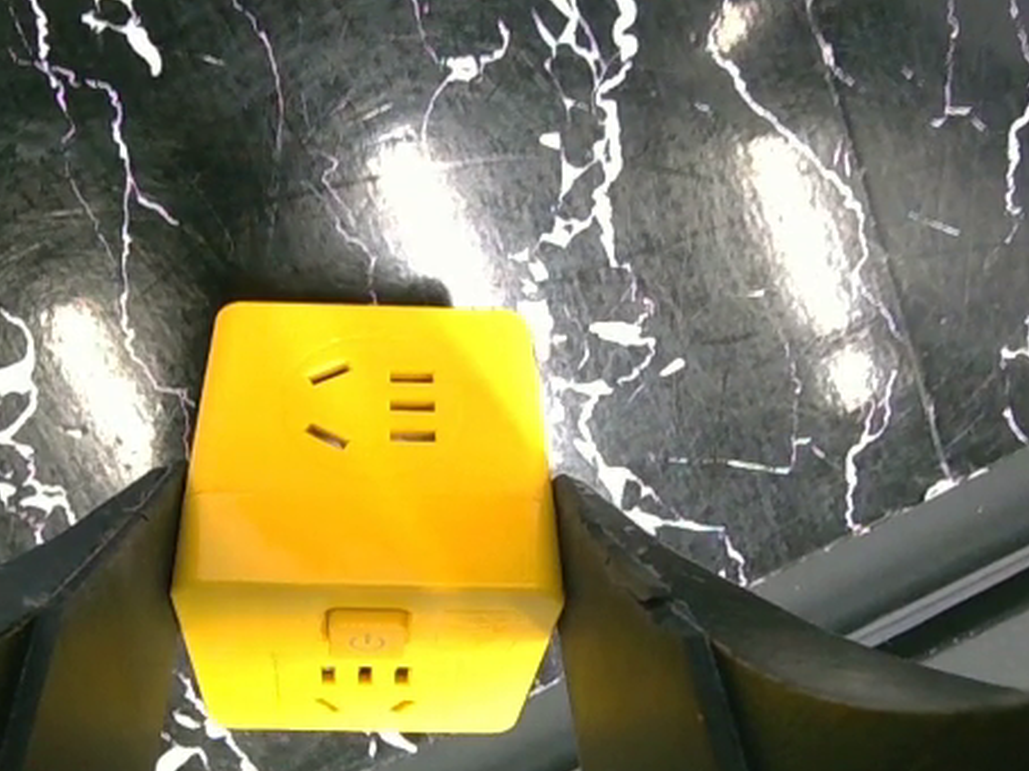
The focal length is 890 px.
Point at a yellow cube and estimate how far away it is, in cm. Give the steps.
Pixel: (370, 425)
Endpoints: (365, 731), (373, 307)
Span in pixels = sqrt((373 - 365)^2 + (731 - 307)^2) = 424 px
Real span: about 7.8 cm
Distance from the camera = focal length * real span / span in pixels = 890 * 7.8 / 424 = 16.4 cm
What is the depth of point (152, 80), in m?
0.188
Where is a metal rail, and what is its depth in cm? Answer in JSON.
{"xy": [925, 586], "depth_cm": 24.2}
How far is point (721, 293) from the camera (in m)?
0.212
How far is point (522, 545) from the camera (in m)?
0.138
